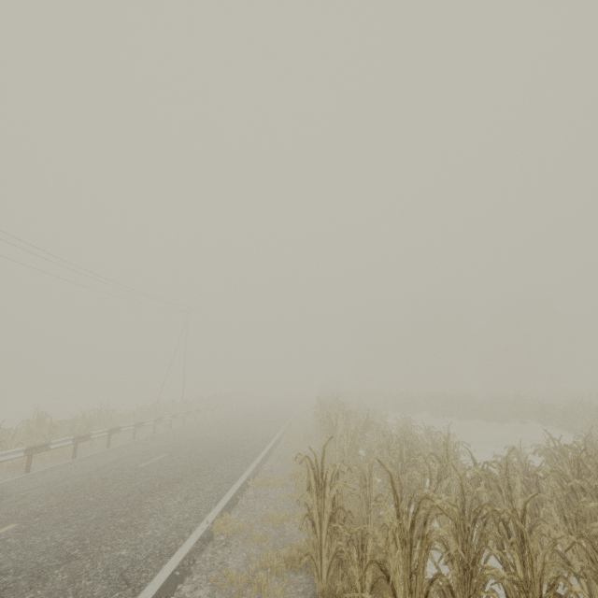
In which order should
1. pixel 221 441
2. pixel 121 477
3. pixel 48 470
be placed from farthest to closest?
pixel 221 441, pixel 48 470, pixel 121 477

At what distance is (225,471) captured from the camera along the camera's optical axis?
9320mm

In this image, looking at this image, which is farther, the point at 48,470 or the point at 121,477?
the point at 48,470

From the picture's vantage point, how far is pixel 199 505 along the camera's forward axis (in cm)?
680

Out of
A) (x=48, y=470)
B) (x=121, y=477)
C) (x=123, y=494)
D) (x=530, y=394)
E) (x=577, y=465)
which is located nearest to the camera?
(x=577, y=465)

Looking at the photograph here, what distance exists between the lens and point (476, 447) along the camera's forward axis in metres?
16.2

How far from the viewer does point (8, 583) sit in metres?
4.10

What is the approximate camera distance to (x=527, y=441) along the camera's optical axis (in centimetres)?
1730

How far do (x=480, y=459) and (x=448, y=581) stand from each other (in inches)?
534

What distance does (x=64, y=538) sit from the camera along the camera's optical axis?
17.3 ft

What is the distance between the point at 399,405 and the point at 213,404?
18.7m

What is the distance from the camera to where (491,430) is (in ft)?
67.4

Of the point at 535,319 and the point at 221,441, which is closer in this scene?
the point at 221,441

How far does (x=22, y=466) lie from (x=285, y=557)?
12010mm

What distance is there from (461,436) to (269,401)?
94.4ft

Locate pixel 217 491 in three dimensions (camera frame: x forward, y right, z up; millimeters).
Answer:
(7625, -2085, -4921)

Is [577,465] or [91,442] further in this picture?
[91,442]

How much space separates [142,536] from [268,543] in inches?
89.4

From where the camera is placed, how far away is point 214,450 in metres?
12.0
